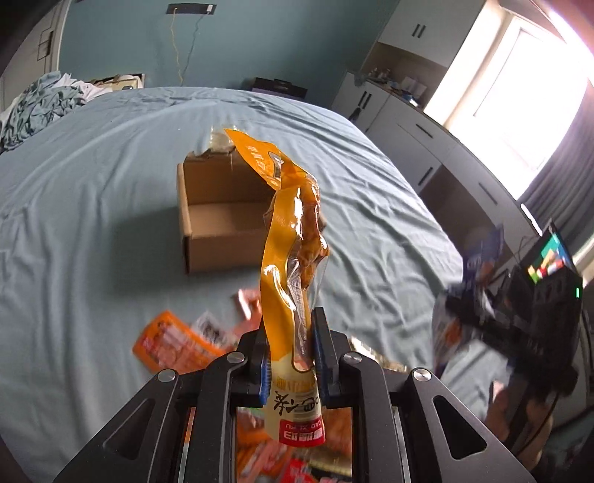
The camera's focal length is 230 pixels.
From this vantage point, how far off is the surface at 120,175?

306mm

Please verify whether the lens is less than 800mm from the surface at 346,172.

yes

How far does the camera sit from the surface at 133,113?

444mm

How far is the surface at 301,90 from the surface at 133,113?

1406mm

